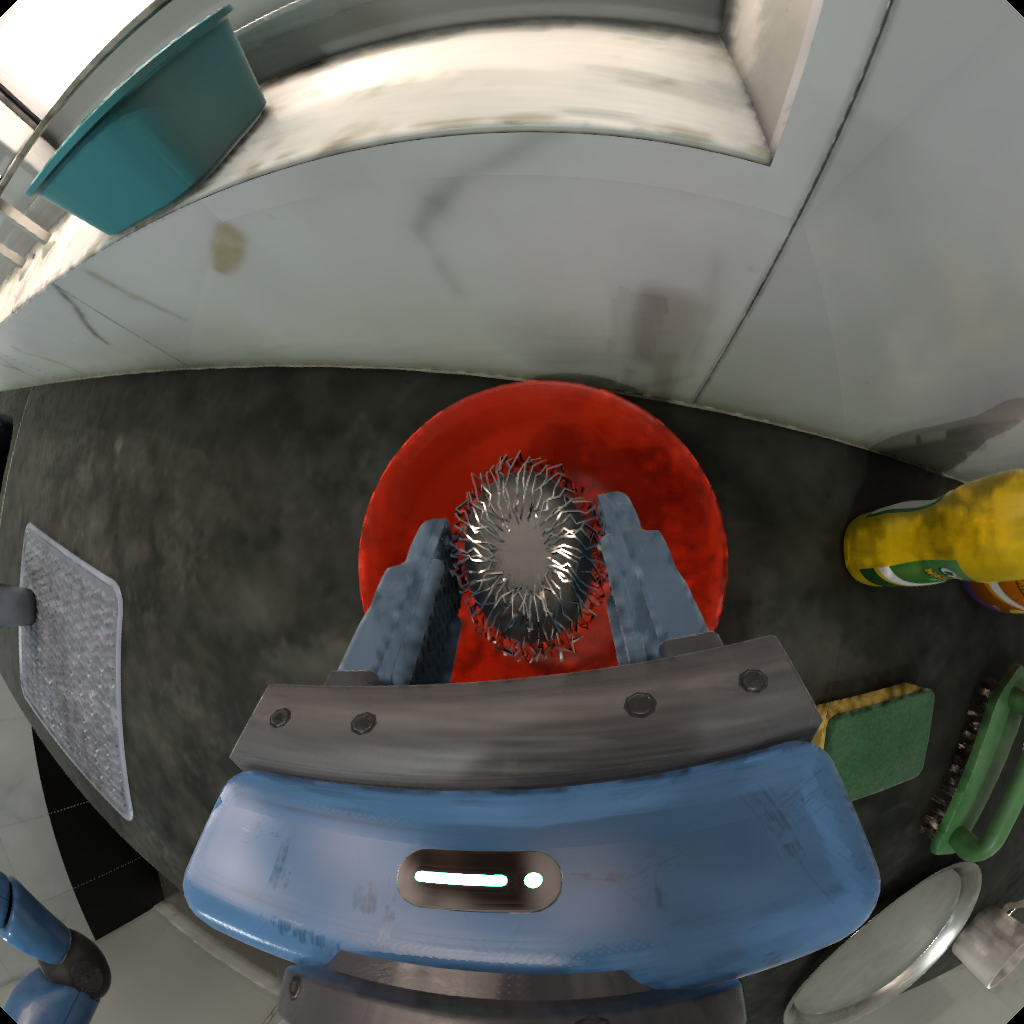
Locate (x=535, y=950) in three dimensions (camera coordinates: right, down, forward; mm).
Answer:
(2, 44, 27)

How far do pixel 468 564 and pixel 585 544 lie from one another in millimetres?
39

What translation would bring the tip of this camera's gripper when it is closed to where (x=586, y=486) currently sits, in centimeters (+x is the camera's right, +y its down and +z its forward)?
(3.7, -2.5, 8.8)

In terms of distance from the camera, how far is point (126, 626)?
29.5 cm

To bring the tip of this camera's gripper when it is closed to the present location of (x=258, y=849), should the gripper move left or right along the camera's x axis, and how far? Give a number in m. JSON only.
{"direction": "left", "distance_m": 0.041}

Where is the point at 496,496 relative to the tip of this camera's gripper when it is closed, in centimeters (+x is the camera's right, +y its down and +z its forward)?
(-1.1, -1.5, -1.2)

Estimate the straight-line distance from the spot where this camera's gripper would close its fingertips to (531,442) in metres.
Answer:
0.091

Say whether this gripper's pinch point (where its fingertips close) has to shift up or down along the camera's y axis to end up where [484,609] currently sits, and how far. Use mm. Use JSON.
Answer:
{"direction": "down", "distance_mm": 21}

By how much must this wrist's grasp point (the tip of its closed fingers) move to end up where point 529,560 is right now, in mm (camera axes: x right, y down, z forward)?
(0, 5, -19)

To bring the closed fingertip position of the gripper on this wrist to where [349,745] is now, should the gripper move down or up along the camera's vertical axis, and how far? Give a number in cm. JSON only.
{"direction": "down", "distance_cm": 2.6}

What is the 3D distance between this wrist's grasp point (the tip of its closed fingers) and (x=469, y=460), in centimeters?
9.1

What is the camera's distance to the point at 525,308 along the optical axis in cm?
19.0

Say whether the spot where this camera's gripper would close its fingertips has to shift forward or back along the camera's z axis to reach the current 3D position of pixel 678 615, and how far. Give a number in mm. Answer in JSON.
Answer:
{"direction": "back", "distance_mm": 70}

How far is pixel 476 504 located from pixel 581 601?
4.8cm

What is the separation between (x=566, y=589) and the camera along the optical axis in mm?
131

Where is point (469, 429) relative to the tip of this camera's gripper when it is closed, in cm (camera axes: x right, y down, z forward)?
(-2.7, -5.2, 6.0)

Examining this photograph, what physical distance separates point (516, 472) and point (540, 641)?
5.7 centimetres

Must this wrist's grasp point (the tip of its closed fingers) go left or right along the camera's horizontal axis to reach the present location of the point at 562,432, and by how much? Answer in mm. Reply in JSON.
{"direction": "right", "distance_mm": 21}

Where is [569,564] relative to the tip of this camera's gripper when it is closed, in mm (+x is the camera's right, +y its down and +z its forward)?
(12, 6, -21)

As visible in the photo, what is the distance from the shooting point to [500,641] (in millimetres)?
134
